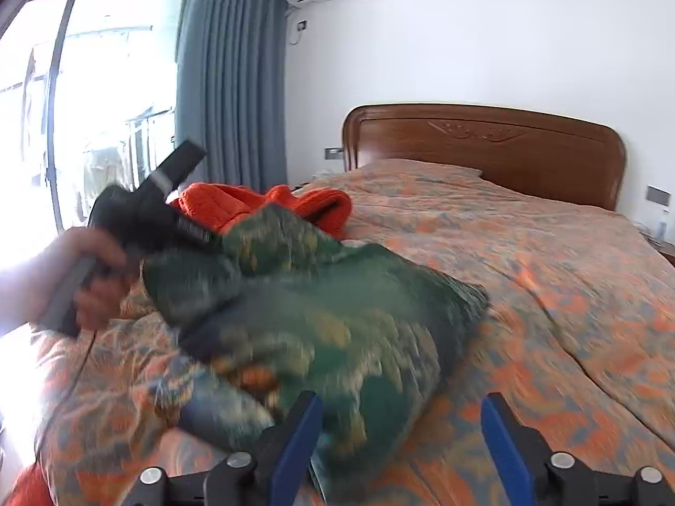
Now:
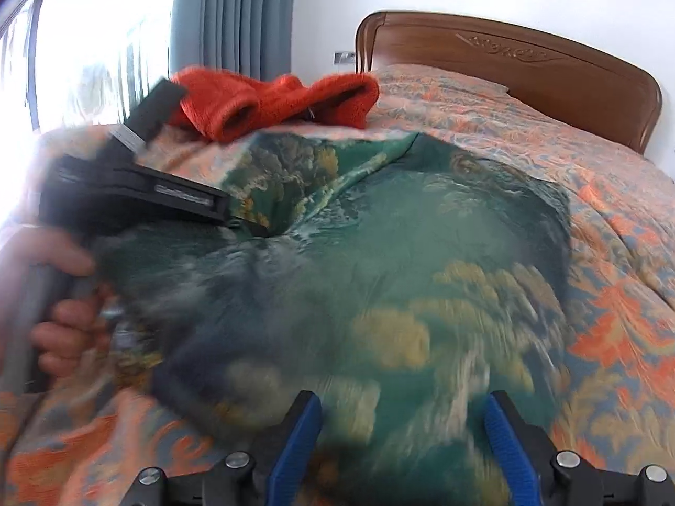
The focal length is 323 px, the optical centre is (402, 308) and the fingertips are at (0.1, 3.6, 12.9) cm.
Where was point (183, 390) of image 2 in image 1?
[204, 419]
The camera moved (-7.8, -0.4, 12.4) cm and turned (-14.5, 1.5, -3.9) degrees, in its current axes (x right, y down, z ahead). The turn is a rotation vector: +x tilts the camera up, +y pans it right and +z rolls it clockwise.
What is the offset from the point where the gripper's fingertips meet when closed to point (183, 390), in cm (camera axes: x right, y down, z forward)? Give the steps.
Same point in image 1: (204, 419)
Lens distortion: too large to triangulate
Depth by eye ≈ 11.4 cm
Right of the camera ≈ -9.6 cm
Down from the camera ≈ 3.6 cm
Offset = (right, down, depth) - fingertips = (-9.6, 3.6, 11.4) - (0.1, 3.6, 12.9) = (-9.7, 0.0, -1.5) cm
Between the fingers? no
